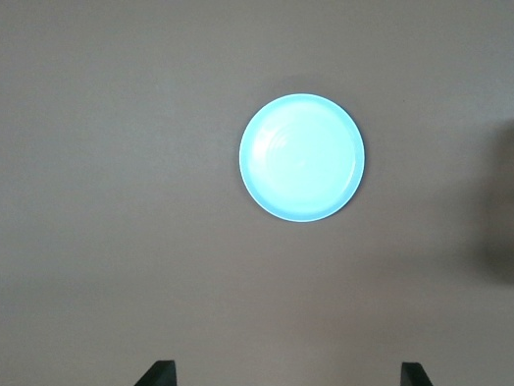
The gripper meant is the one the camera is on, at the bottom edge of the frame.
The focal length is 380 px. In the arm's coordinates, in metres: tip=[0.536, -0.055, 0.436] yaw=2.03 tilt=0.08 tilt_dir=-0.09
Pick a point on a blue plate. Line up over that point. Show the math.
Blue plate: pixel (301, 157)
Spot straight below the gripper: (317, 235)
Error right in the picture ≈ -0.022 m
Error up in the picture ≈ 0.119 m
Picture right, in the arm's axes = (cos(yaw), sin(yaw)) = (cos(2.03), sin(2.03)) = (-0.443, 0.896)
Picture up, in the arm's axes = (-sin(yaw), cos(yaw)) = (-0.896, -0.443)
Move = error right * picture right + error up * picture up = -0.022 * (-0.443, 0.896) + 0.119 * (-0.896, -0.443) = (-0.097, -0.072) m
New position = tip + move = (0.536, -0.055) + (-0.097, -0.072) = (0.439, -0.127) m
Distance to move = sqrt((-0.097)^2 + (-0.072)^2) = 0.121 m
Lined up already (within 0.02 m)? 0.121 >= 0.02, so no
